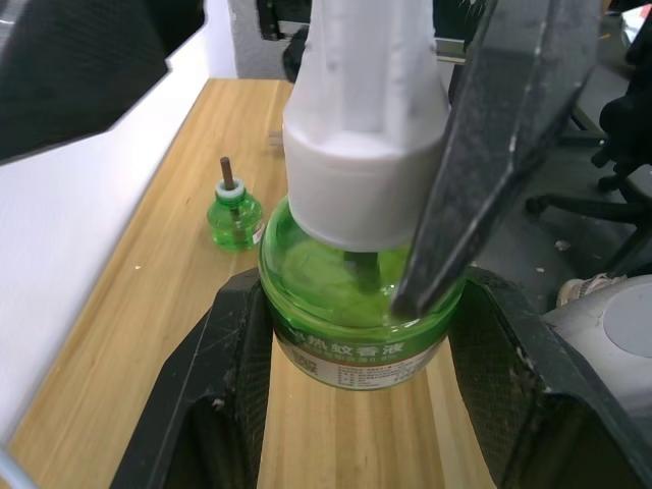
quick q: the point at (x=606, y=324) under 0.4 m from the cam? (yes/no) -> yes
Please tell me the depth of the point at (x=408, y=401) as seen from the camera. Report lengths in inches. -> 11.1
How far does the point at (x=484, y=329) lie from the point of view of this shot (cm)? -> 7.2
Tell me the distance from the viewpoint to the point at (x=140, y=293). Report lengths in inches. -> 13.5
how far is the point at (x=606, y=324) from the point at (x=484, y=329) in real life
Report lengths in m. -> 0.215
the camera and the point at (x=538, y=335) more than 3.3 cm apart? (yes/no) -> yes
